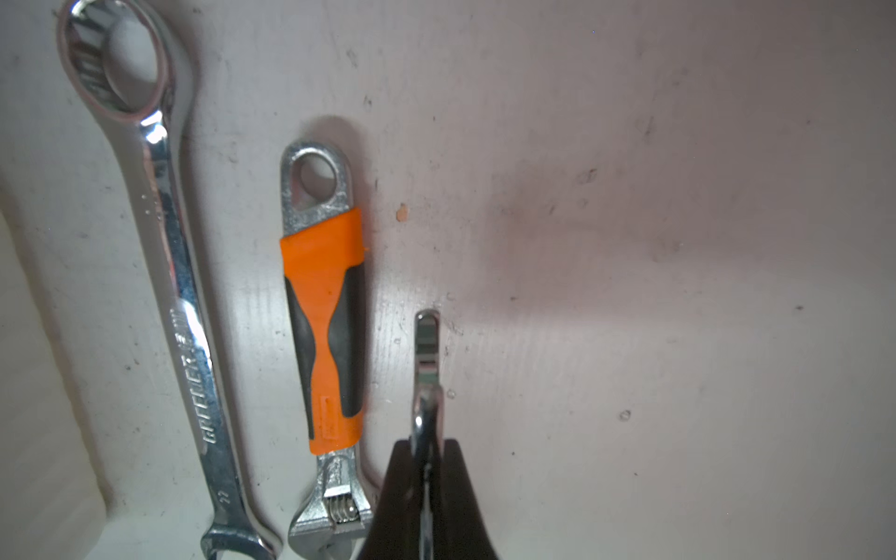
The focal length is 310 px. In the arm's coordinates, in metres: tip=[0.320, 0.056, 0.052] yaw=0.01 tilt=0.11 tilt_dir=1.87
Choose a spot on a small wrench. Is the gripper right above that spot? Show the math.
Small wrench: at (322, 248)
Spot straight below the gripper: (441, 369)
Offset right in the image ~ -0.039 m
Offset up in the image ~ 0.053 m
Image right, in the arm's axes = (cos(yaw), sin(yaw)) = (cos(0.01), sin(0.01)) = (1.000, 0.010)
Image up, in the arm's axes = (-sin(yaw), cos(yaw)) = (-0.010, 1.000)
Move = offset right * image right + offset up * image up = -0.039 * (1.000, 0.010) + 0.053 * (-0.010, 1.000) = (-0.040, 0.053) m
New position = tip + move = (0.320, 0.056) + (-0.040, 0.053) = (0.280, 0.109) m
Length of the move = sqrt((-0.040)**2 + 0.053**2) = 0.066 m
Lined up (within 0.02 m)? 0.066 >= 0.02, so no
